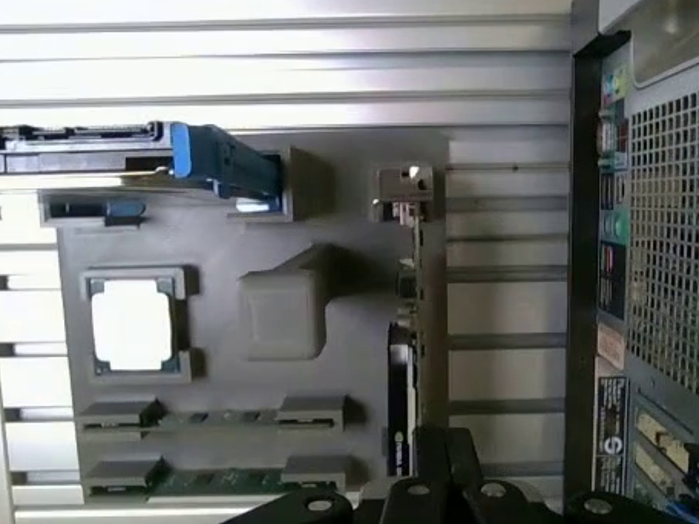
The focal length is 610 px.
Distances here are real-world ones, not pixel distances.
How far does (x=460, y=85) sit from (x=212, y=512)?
0.290 metres

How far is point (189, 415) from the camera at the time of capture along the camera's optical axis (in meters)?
0.346

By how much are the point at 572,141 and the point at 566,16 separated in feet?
0.238

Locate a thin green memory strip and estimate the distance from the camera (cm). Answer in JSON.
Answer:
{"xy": [212, 480], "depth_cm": 34.7}

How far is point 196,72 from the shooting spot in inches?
13.61

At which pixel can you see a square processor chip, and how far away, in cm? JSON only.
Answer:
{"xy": [134, 325], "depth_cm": 33.7}

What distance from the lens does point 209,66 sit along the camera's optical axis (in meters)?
0.345

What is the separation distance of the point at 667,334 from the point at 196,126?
0.195 meters

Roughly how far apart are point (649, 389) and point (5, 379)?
1.159ft

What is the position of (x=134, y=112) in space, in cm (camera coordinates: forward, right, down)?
(35.0, -12.0, -8.4)

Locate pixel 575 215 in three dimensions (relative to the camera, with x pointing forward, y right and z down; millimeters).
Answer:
(316, 122, -25)

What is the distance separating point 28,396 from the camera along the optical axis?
36.8 centimetres

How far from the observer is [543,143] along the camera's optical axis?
0.333 meters

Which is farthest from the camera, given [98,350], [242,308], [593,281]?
[98,350]

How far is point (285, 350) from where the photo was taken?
0.202 m

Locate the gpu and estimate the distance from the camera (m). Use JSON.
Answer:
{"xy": [422, 305], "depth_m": 0.264}

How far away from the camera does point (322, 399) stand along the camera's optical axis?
0.343 metres

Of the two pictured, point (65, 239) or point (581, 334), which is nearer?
point (581, 334)

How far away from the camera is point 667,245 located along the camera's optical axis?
0.237m

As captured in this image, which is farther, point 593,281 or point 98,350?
point 98,350
